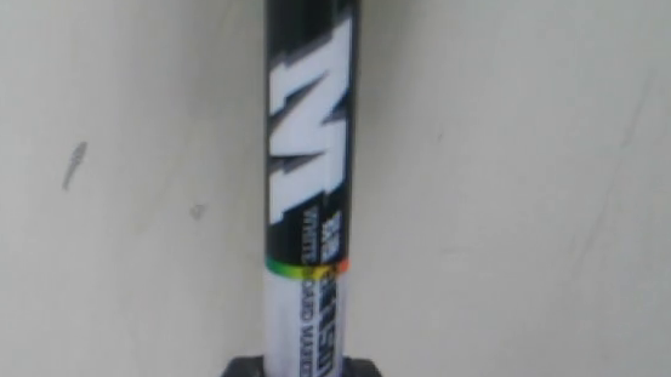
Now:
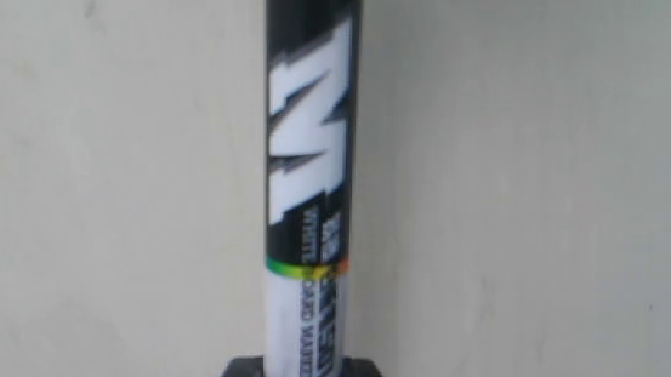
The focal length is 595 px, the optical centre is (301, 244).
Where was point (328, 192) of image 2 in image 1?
moved
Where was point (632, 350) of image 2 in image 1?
[409, 177]
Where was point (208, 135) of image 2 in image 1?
out of view
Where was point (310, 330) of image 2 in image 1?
moved
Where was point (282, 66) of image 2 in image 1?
moved
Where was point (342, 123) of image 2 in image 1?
moved
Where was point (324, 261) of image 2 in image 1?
moved
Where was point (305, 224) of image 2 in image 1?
moved
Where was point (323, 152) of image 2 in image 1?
moved
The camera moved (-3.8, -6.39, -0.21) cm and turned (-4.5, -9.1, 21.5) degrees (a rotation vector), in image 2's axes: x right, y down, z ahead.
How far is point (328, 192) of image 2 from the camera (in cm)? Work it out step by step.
Match in image 1: it moved, so can't triangulate
Estimated depth ≈ 9.1 cm
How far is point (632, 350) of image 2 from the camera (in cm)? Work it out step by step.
Match in image 1: (409, 177)
Lens distortion: small
Corrected for the turn = (409, 177) rotated by (4.5, 9.1, -21.5) degrees = (467, 71)
Disparity in y = 71 - 350 = -279 px
Pixels from centre = 71 - 244 = -173 px
Depth = (focal length × move down - pixels from centre × move ahead) / disparity = (595 × (-6.39) - (-173) × (-0.21)) / (-279) = (-3802.05 - 36.33) / (-279) = -3838.38 / (-279) = 13.8 cm
